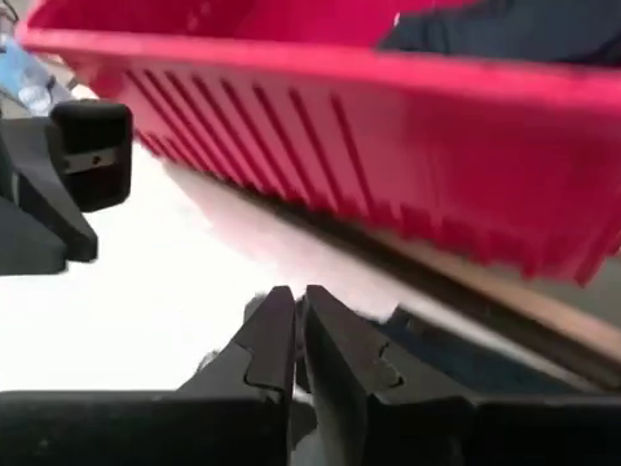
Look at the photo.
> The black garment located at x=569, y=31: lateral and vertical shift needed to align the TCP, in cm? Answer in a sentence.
Move 25.6 cm to the right and 9.4 cm up to align with the black garment located at x=569, y=31.
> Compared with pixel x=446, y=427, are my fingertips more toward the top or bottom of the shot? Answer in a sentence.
The fingertips are nearer the top of the shot than pixel x=446, y=427.
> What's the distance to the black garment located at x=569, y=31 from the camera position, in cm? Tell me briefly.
Maybe 35.5 cm.
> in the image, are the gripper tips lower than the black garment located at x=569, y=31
Yes.
